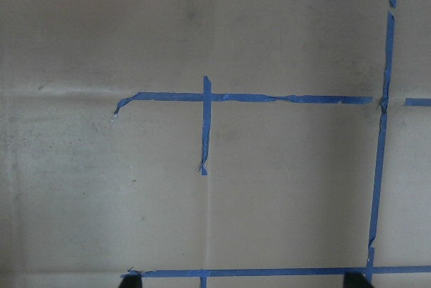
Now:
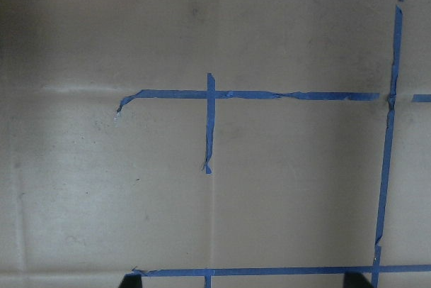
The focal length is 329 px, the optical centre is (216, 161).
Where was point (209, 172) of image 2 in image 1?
[204, 173]
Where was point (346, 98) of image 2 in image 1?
[340, 101]
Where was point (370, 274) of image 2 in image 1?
[364, 275]
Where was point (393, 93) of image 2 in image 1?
[386, 97]
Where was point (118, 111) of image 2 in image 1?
[115, 113]
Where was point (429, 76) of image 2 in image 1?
[420, 81]
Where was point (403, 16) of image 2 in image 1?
[395, 22]
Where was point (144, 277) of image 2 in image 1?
[142, 278]
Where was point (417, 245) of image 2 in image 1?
[409, 247]
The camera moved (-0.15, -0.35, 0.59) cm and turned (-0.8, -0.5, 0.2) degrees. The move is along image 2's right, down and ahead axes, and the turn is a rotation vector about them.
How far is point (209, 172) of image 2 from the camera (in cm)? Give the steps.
Match in image 1: (204, 173)
Lens distortion: small
With the camera's turn undone = (204, 173) rotated by (0.8, 0.5, -0.2) degrees = (207, 168)
Parallax in y = 168 - 172 = -4 px, too small to triangulate
Depth by eye: about 43.3 cm
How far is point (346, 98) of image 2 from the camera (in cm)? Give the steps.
Match in image 1: (340, 101)
Lens distortion: small
With the camera's turn undone = (340, 101) rotated by (0.8, 0.5, -0.2) degrees = (343, 96)
Parallax in x = 343 - 346 = -3 px, too small to triangulate
Depth by eye: about 42.7 cm
